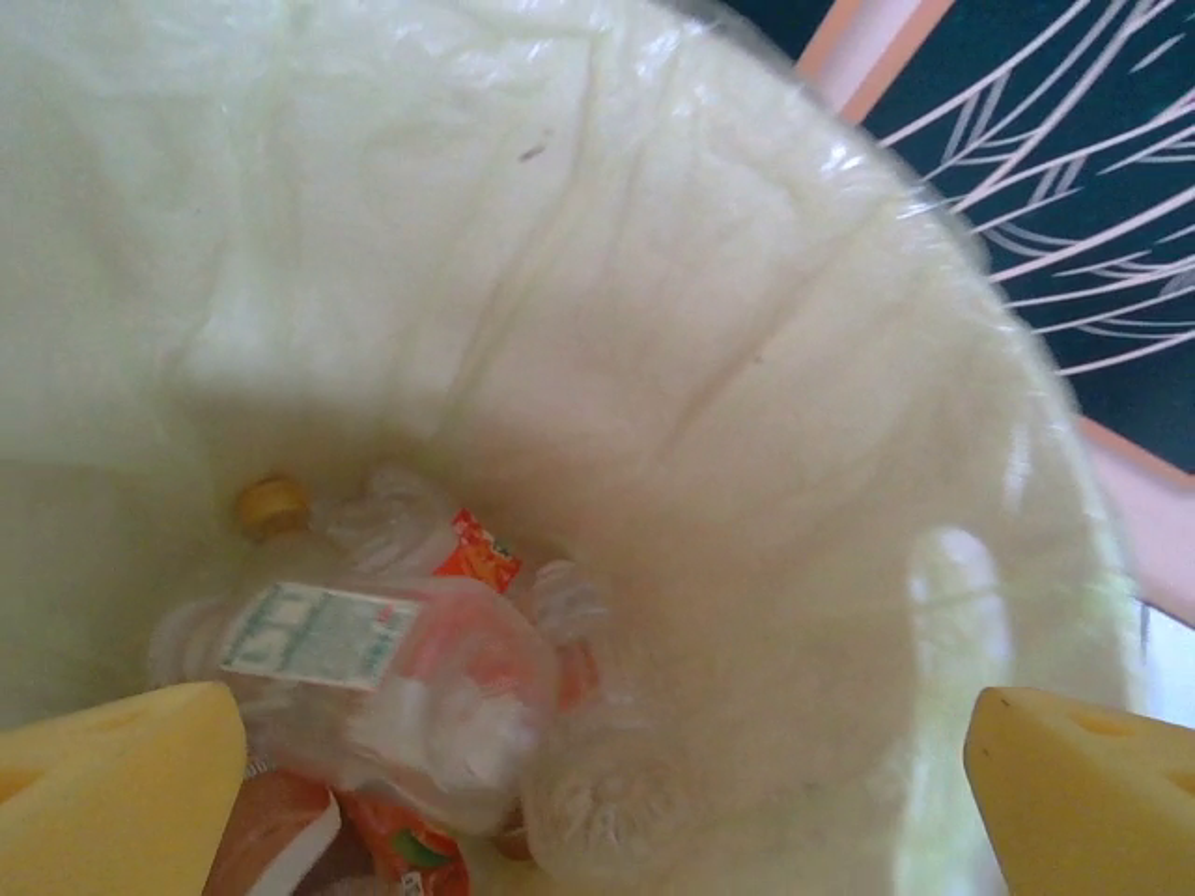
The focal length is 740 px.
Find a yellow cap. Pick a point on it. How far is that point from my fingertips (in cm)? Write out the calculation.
Where the fingertips would meet: pixel (605, 721), depth ≈ 9.4 cm
Yellow cap: pixel (273, 504), depth ≈ 34.0 cm
Ahead = object depth − fingertip depth = 34.0 − 9.4 = 24.6 cm
Right of the fingertips ≈ -14.9 cm
Down from the fingertips ≈ -1.0 cm
Total distance = √(ahead² + right² + down²) = √(24.6² + (-14.9)² + (-1.0)²) = 28.8 cm
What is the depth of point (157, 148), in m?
0.174
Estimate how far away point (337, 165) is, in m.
0.199
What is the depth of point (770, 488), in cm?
23.5
